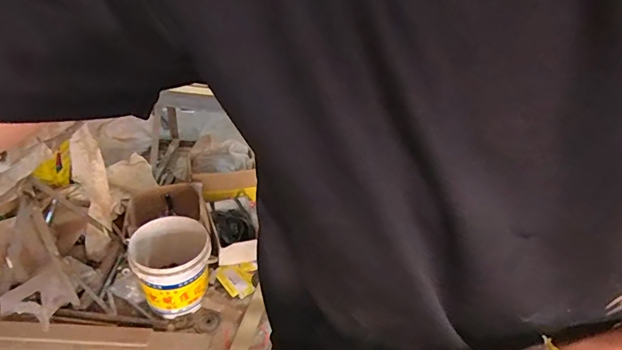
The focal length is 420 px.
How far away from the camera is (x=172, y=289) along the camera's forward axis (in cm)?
145.5

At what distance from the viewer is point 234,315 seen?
62.86 inches

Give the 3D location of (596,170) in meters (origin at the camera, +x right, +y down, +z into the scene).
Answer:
(0.141, -0.002, 0.206)

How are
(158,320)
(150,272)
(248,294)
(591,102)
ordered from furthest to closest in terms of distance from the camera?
(248,294) > (158,320) > (150,272) > (591,102)

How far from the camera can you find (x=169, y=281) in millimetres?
1398

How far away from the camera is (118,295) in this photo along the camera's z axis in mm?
1603

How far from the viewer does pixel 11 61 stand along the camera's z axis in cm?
18.7

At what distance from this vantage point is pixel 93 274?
5.184 ft

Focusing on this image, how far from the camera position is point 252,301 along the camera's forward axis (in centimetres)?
162.7

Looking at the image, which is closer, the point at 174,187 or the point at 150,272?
the point at 150,272

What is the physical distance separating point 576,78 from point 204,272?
155.0cm

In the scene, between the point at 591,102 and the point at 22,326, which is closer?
the point at 591,102

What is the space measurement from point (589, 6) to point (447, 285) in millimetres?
164

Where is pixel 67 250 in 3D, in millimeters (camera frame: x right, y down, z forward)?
(-977, 303, 1668)

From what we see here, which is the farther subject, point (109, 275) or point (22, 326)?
point (109, 275)

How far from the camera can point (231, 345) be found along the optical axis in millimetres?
1484

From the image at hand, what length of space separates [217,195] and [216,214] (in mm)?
100

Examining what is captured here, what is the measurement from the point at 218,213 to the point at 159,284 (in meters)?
0.535

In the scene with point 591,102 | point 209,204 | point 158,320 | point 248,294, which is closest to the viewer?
point 591,102

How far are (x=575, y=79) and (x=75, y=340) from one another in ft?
5.409

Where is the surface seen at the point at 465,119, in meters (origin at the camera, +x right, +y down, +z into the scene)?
(0.072, -0.026, 0.194)

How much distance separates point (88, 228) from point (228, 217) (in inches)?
22.62

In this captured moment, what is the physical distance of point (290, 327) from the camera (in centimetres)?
40.8
